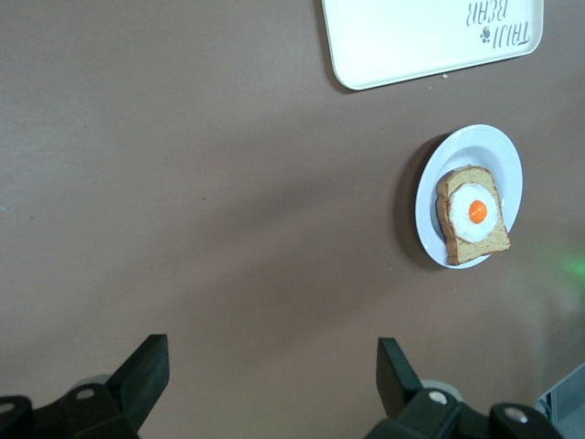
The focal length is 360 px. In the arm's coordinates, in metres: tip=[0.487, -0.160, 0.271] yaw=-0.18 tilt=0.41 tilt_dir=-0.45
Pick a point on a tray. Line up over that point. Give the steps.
Tray: at (385, 41)
Spot straight below the gripper: (195, 236)
Offset right in the image ≈ 0.257 m
Offset up in the image ≈ 0.235 m
Image right, in the arm's axes = (cos(yaw), sin(yaw)) = (cos(-0.18), sin(-0.18)) = (0.984, -0.179)
Image up, in the arm's axes = (-sin(yaw), cos(yaw)) = (0.179, 0.984)
Move = offset right × image right + offset up × image up = 0.257 × (0.984, -0.179) + 0.235 × (0.179, 0.984) = (0.295, 0.185) m
New position = tip + move = (0.487, -0.160) + (0.295, 0.185) = (0.782, 0.025) m
Length of the move = √(0.295² + 0.185²) = 0.348 m
Lined up to begin with (within 0.02 m)? 0.348 ≥ 0.02, so no
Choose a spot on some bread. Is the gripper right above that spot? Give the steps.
Bread: at (462, 251)
Spot straight below the gripper: (195, 236)
Offset right in the image ≈ 0.377 m
Offset up in the image ≈ -0.054 m
Image right, in the arm's axes = (cos(yaw), sin(yaw)) = (cos(-0.18), sin(-0.18)) = (0.984, -0.179)
Image up, in the arm's axes = (-sin(yaw), cos(yaw)) = (0.179, 0.984)
Move = offset right × image right + offset up × image up = 0.377 × (0.984, -0.179) + (-0.054) × (0.179, 0.984) = (0.361, -0.121) m
New position = tip + move = (0.487, -0.160) + (0.361, -0.121) = (0.848, -0.281) m
Length of the move = √(0.361² + (-0.121)²) = 0.381 m
Lined up (within 0.02 m)? 0.381 ≥ 0.02, so no
